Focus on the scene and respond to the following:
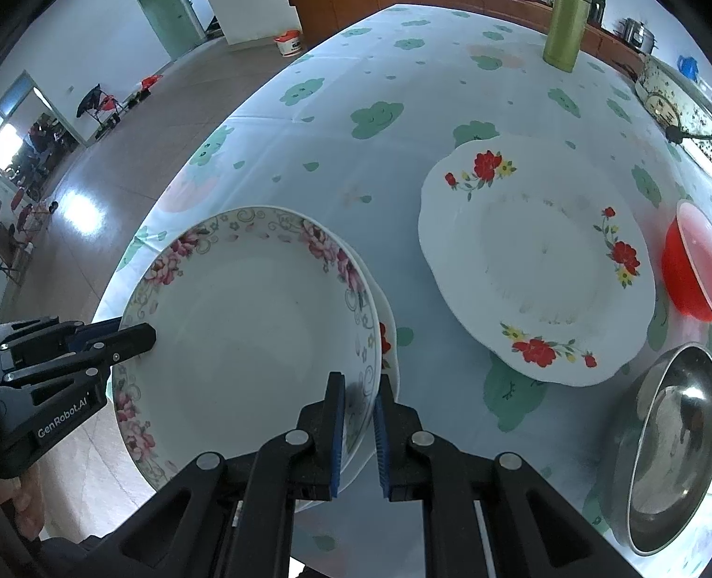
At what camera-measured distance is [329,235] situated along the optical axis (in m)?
0.139

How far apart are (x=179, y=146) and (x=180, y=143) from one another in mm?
42

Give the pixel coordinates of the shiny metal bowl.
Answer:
(670, 448)

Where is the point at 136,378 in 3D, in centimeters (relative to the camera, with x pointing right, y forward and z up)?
(-14.3, 14.0, -5.5)

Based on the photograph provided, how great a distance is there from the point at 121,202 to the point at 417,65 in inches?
94.27

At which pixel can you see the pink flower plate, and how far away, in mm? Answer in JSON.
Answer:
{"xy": [253, 340], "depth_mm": 155}

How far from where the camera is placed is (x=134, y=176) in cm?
173.7

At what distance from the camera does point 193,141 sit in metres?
1.710

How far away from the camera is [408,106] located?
24.3 centimetres

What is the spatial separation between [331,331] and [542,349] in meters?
0.114

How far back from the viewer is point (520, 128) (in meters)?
0.217

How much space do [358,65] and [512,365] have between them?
38.3 centimetres

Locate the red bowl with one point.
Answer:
[694, 276]

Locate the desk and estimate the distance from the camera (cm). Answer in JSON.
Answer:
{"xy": [398, 102], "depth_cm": 24.7}

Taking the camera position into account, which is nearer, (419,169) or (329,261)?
(329,261)

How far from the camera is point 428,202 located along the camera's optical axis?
0.531 ft

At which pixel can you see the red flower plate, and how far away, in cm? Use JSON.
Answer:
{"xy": [539, 276], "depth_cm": 16.2}

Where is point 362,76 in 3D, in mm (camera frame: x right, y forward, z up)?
(8, 281, 260)

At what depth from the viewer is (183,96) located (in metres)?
2.200

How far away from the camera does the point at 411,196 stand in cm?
19.8

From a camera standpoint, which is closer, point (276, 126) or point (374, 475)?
point (374, 475)

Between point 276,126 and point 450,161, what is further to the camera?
point 276,126
